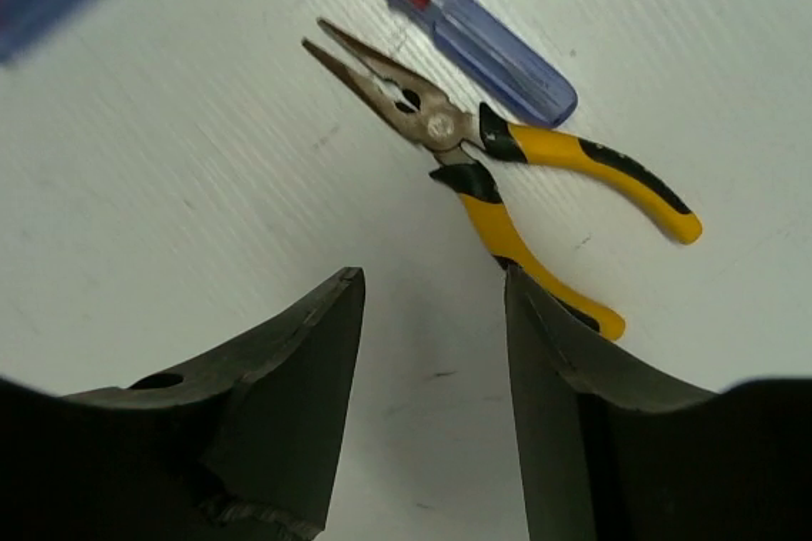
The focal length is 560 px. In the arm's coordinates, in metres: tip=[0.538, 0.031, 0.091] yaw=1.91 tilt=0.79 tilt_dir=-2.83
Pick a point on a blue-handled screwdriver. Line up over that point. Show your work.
Blue-handled screwdriver: at (478, 32)
Going straight down, the gripper lands at: (437, 242)
Gap right in the picture ~ 0.015 m
Gap up in the picture ~ 0.079 m
Picture right, in the arm's axes = (cos(yaw), sin(yaw)) = (cos(1.91), sin(1.91)) = (-0.333, 0.943)
Picture up, in the arm's axes = (-sin(yaw), cos(yaw)) = (-0.943, -0.333)
Move = gap right * picture right + gap up * picture up = 0.015 * (-0.333, 0.943) + 0.079 * (-0.943, -0.333) = (-0.079, -0.012) m
New position = tip + move = (0.538, 0.031) + (-0.079, -0.012) = (0.459, 0.019) m
Distance to move = sqrt((-0.079)**2 + (-0.012)**2) = 0.080 m
Already lined up (within 0.02 m)? 0.080 >= 0.02, so no
